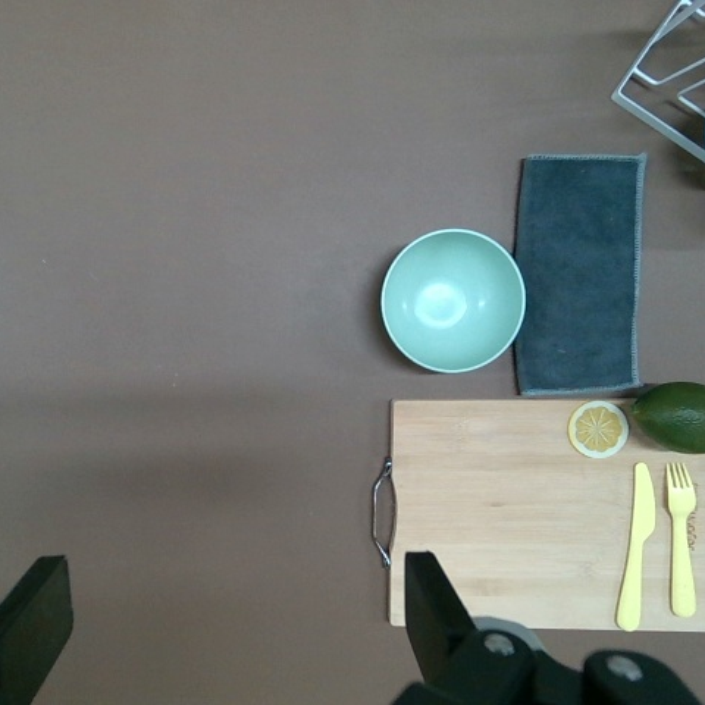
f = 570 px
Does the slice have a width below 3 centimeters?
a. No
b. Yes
a
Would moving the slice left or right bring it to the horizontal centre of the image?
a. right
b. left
b
